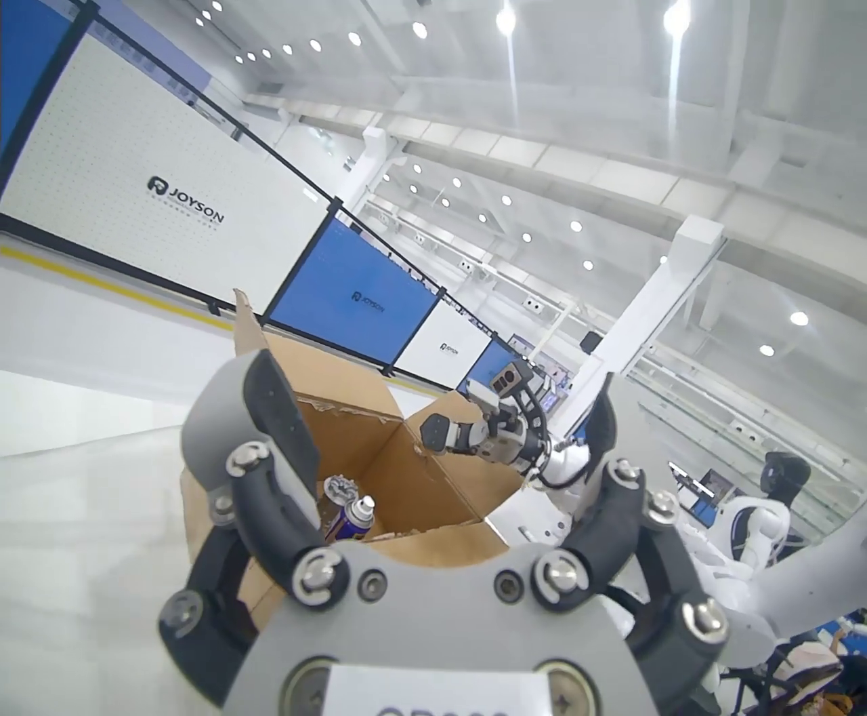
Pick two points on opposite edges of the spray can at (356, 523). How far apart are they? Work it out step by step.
Actual size ≈ 4.1 cm
Endpoints: (340, 513), (368, 531)
Size in pixels = sqrt((368 - 340)^2 + (531 - 513)^2) = 33 px
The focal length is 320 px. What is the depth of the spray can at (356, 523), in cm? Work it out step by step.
Distance from the camera = focal length * actual size / size in pixels = 320 * 4.1 / 33 = 39.8 cm
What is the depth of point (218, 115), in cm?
174.3
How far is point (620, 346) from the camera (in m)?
5.88
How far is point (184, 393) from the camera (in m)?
1.42
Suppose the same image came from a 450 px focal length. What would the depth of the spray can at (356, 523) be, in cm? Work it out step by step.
Distance from the camera = focal length * actual size / size in pixels = 450 * 4.1 / 33 = 55.9 cm
